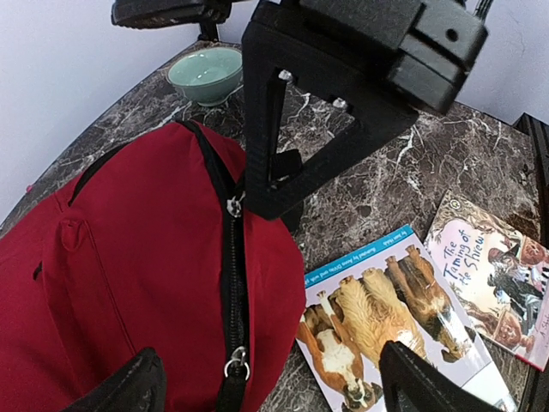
Q1. distance camera the dog book at <386, 326>
Answer in a sentence.
A1. The depth is 22.2 cm.

Q2. What's the range from the camera to the green bowl at <206, 73>? Answer in a sentence.
A2. That's 42.9 cm.

Q3. From where the camera sits, does the spot at pixel <357, 216> lie nearer than the spot at pixel <357, 305>?
A3. no

Q4. Along the viewing direction, how far away is the student bag at <129, 258>? Tell me briefly.
A4. 24.9 cm or so.

Q5. What's the distance between the spot at pixel <292, 15> and the student bag at <129, 258>? Tell me briefly.
A5. 24.1 cm

Q6. depth of the spot at pixel <80, 183> relative to the spot at pixel <190, 188>, how much more
Tell me briefly.
A6. Approximately 7.8 cm.

